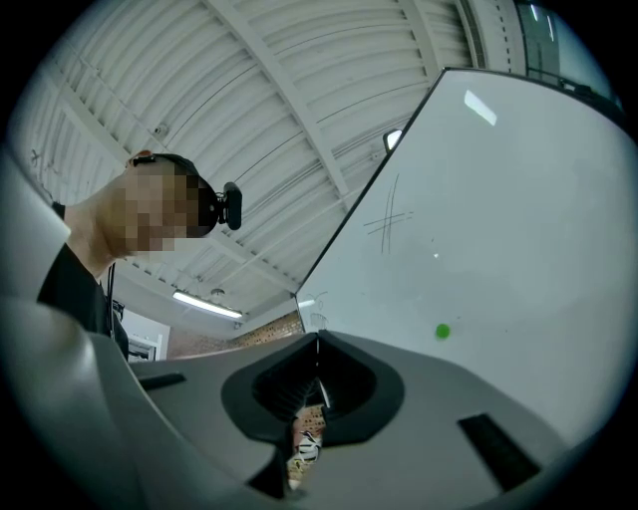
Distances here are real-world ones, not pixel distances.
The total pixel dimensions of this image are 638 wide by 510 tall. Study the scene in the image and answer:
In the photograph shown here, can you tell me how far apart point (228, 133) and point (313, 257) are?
195.8 centimetres

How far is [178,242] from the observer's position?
5.056 ft

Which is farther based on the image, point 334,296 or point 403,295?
point 334,296

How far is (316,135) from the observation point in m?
1.104

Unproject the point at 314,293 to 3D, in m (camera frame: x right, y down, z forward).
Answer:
(-0.019, 0.176, 0.656)

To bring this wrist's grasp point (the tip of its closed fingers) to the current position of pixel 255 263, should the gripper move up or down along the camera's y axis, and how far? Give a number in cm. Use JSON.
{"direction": "down", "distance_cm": 8.6}

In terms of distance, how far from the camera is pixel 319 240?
2214mm

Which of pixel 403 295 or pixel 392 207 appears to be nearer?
pixel 403 295

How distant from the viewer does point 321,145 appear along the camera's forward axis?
1177 mm

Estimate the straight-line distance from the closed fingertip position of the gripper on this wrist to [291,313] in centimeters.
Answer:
301.5

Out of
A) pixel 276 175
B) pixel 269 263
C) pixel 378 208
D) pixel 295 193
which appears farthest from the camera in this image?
pixel 269 263

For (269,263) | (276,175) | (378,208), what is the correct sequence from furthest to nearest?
1. (269,263)
2. (276,175)
3. (378,208)

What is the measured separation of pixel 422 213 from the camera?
1.018ft

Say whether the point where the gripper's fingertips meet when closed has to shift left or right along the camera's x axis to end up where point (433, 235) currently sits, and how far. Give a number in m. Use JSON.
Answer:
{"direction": "right", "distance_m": 0.259}

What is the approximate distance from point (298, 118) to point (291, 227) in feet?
4.013

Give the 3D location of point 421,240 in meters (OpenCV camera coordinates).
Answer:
(0.236, -0.030, 0.308)

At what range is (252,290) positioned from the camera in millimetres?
2653

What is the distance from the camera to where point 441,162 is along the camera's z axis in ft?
0.883

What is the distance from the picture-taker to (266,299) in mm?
3022

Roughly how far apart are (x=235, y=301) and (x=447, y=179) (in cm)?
339.8

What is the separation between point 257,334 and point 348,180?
11.382 ft

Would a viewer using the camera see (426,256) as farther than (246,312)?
No

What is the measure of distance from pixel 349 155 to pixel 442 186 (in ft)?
4.806

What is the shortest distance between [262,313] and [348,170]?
10.564ft

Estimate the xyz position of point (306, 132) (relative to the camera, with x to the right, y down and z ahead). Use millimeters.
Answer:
(-107, -1064, 1119)

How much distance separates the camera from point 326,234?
2171mm

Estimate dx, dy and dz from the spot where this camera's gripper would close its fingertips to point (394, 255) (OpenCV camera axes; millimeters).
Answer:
(201, -48, 257)
